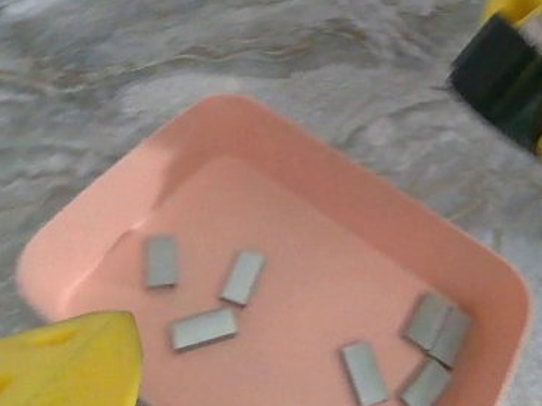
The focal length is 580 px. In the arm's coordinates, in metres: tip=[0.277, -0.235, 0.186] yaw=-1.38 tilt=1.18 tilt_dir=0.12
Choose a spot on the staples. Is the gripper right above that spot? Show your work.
Staples: at (365, 375)
Going straight down, the gripper lands: below the image
Offset right in the image ≈ 0.031 m
Offset up in the image ≈ 0.050 m
Image right, in the arm's axes = (cos(yaw), sin(yaw)) = (cos(-1.38), sin(-1.38)) = (0.190, -0.982)
Image up, in the arm's axes = (-sin(yaw), cos(yaw)) = (0.982, 0.190)
Move = offset right × image right + offset up × image up = 0.031 × (0.190, -0.982) + 0.050 × (0.982, 0.190) = (0.055, -0.021) m
Target = tip + move = (0.277, -0.235) + (0.055, -0.021) = (0.332, -0.256) m
Distance to move = √(0.055² + (-0.021)²) = 0.059 m
Lined up (within 0.02 m)? 0.059 ≥ 0.02, so no
